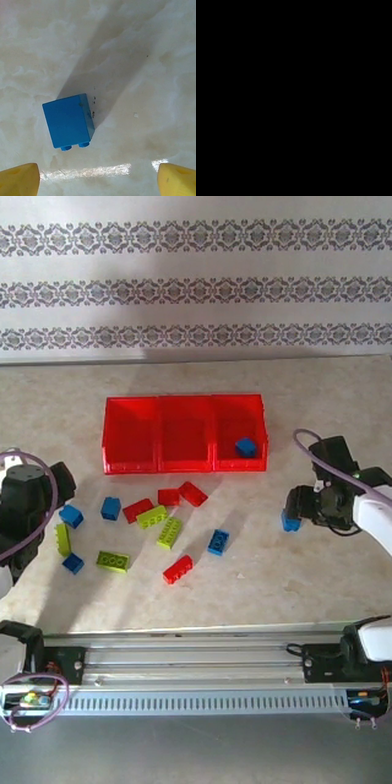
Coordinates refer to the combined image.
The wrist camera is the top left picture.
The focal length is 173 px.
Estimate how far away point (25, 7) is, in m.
0.160
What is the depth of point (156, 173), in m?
0.169
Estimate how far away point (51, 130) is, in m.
0.142
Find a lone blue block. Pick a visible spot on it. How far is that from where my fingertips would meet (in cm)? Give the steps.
Where the fingertips would meet: at (98, 171), depth ≈ 9.3 cm
Lone blue block: at (69, 121), depth ≈ 13.9 cm
Ahead = object depth - fingertip depth = 13.9 - 9.3 = 4.6 cm
Right of the fingertips ≈ -2.3 cm
Down from the fingertips ≈ -2.3 cm
Total distance = √(ahead² + right² + down²) = √(4.6² + (-2.3)² + (-2.3)²) = 5.6 cm
